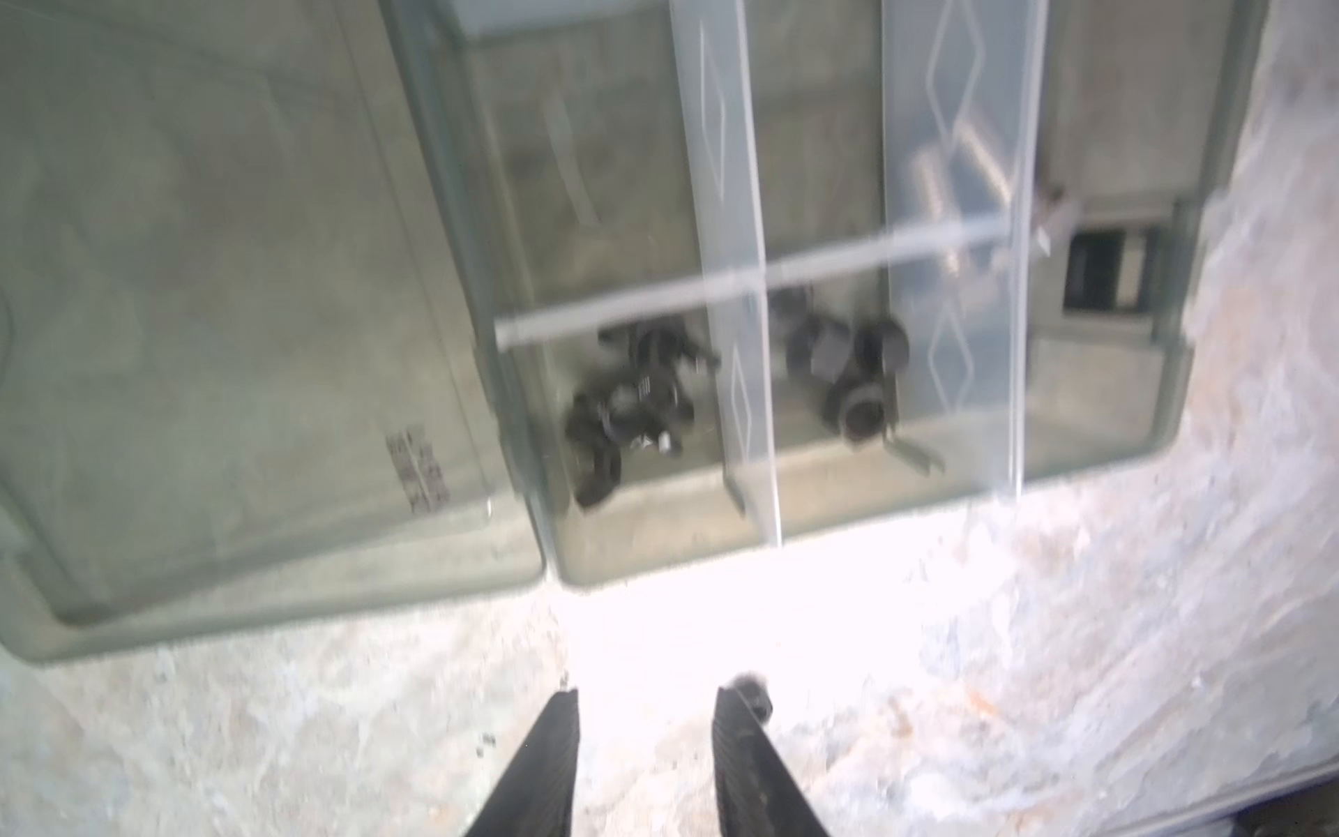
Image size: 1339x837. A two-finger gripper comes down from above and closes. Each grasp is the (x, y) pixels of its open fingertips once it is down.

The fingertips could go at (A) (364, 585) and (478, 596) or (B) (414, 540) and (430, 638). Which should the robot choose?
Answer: B

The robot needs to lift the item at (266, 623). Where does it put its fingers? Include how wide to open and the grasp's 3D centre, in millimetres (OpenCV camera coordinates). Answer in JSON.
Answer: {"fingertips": [[389, 573], [404, 624]], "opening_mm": 23, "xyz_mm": [-100, 58, 188]}

